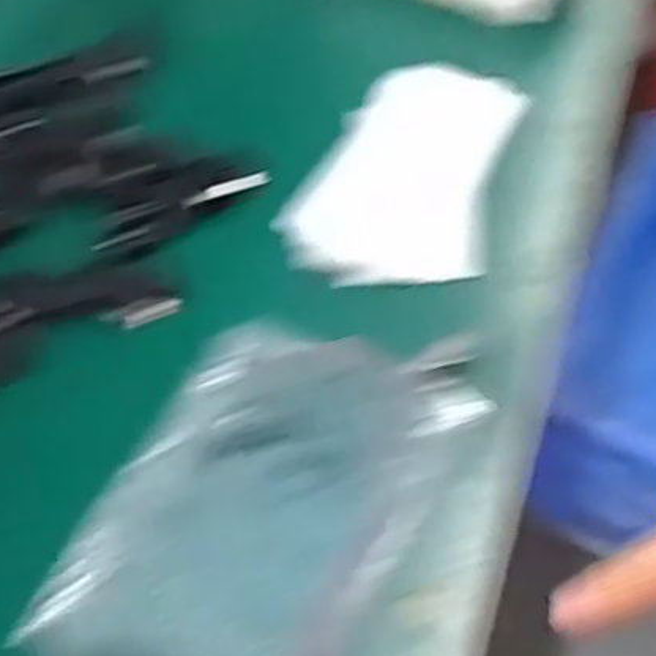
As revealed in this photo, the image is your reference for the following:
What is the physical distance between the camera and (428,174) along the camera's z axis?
59.2 centimetres

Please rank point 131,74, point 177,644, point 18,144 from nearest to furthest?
point 177,644 → point 18,144 → point 131,74

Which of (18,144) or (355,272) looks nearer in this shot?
(355,272)

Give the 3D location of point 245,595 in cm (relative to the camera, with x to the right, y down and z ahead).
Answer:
(-3.8, 12.2, 42.8)

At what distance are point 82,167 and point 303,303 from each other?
0.182m

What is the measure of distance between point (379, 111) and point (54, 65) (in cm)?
25.0

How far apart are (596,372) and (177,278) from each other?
3.474ft

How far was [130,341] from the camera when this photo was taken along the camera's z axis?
0.556 m

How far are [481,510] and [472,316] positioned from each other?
12.3cm

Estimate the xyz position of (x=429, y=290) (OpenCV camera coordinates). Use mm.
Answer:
(60, -22, 551)

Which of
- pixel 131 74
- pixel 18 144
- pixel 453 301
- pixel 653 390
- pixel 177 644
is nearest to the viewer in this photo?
pixel 177 644

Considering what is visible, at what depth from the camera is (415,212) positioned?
575mm

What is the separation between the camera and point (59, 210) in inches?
23.46

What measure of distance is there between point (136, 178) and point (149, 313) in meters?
0.104

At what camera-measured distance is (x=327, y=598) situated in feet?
1.409

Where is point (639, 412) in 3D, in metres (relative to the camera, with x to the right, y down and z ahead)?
(0.499, 0.135, 1.480)

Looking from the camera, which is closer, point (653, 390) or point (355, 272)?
point (355, 272)

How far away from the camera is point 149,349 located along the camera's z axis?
55.7 cm

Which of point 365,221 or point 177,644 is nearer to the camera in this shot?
point 177,644

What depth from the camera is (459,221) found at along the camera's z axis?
0.568 m

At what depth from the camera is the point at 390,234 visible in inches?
22.39

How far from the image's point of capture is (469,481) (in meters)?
0.474

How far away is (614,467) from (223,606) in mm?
733
